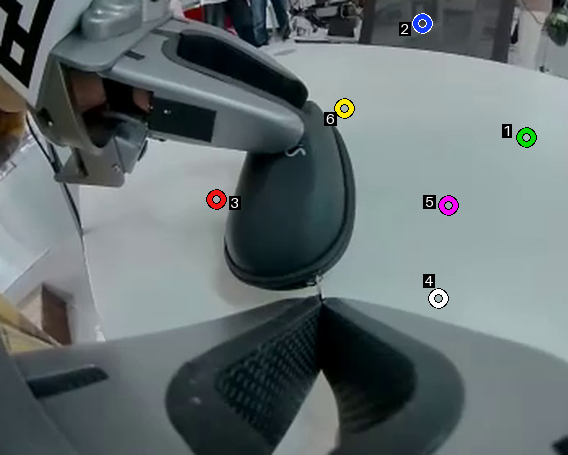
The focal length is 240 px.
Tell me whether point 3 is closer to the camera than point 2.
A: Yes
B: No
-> A: Yes
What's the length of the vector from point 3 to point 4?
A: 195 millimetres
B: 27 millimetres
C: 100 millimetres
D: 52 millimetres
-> A: 195 millimetres
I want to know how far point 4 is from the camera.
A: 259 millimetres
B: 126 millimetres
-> B: 126 millimetres
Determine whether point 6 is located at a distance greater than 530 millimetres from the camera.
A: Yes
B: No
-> B: No
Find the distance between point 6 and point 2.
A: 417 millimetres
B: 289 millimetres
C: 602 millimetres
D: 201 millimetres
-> C: 602 millimetres
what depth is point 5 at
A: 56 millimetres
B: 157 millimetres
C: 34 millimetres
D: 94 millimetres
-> B: 157 millimetres
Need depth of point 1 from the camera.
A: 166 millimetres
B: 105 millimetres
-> A: 166 millimetres
